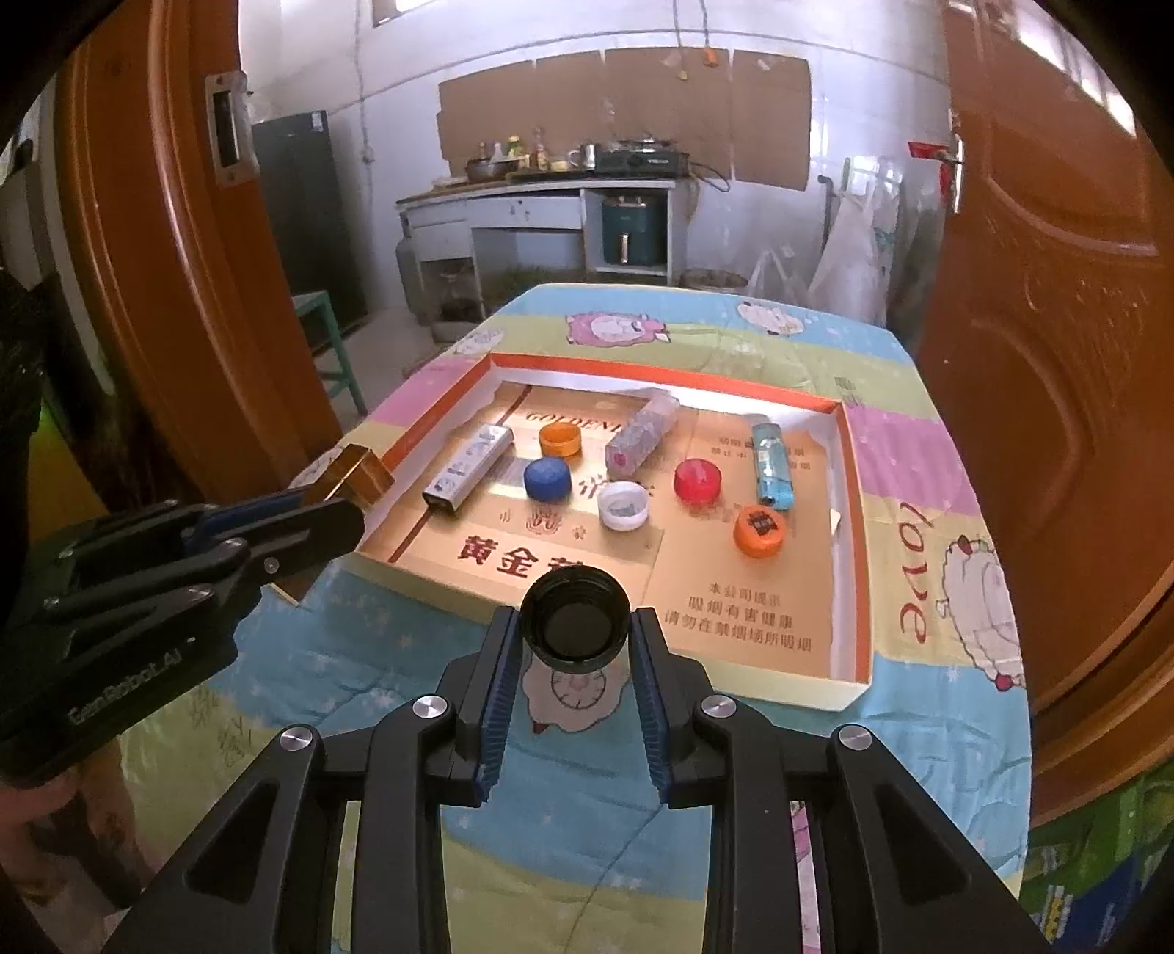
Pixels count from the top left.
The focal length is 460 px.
Would it be incorrect to say the printed orange cap seen at <760, 531> sits farther from the lens than the black cap seen at <572, 617>?
A. yes
B. no
B
Which side of the frame, right or left, would you cut away to lose the printed orange cap seen at <760, 531> while keeping the black cap seen at <572, 617>?
A. left
B. right
B
If a card slides sideways across the lens and the printed orange cap seen at <760, 531> is still visible after the black cap seen at <572, 617> is hidden, which side did the card come from, right or left?
A. left
B. right
A
